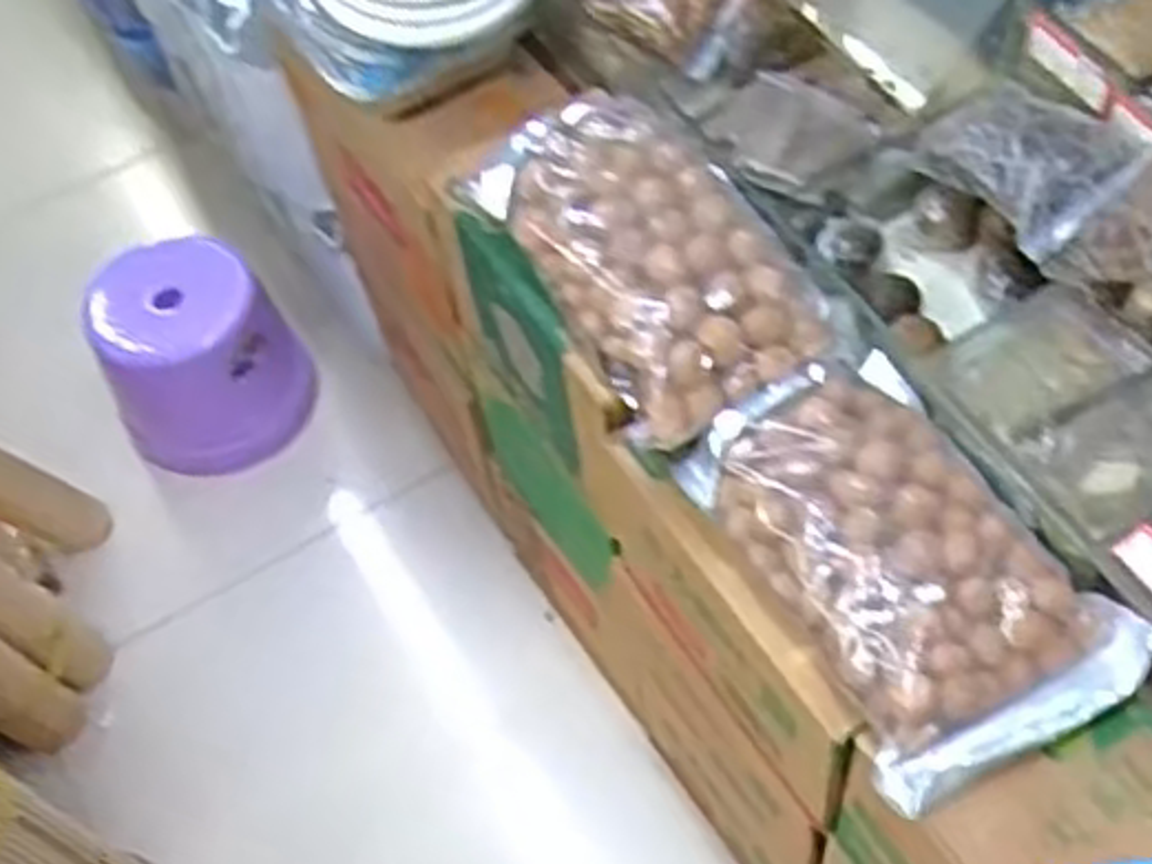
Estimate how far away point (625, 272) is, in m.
1.04
